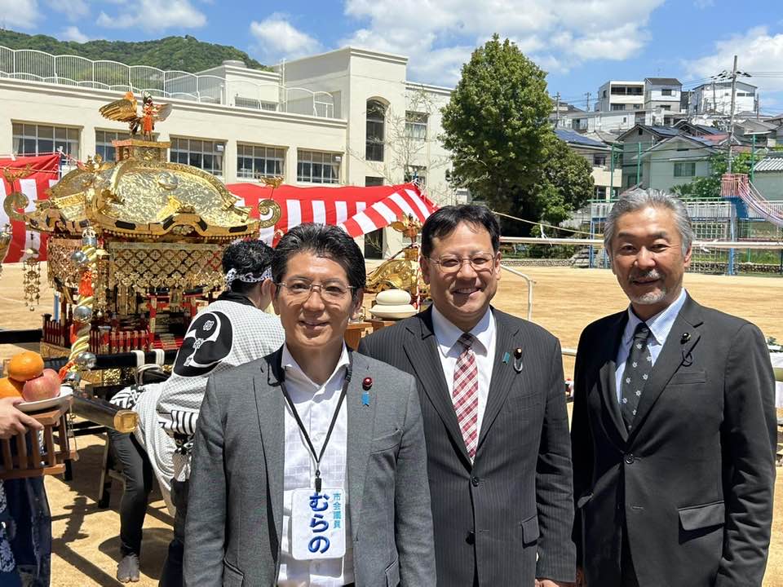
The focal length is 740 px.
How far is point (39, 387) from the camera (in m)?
2.41
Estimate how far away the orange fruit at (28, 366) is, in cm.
240.4
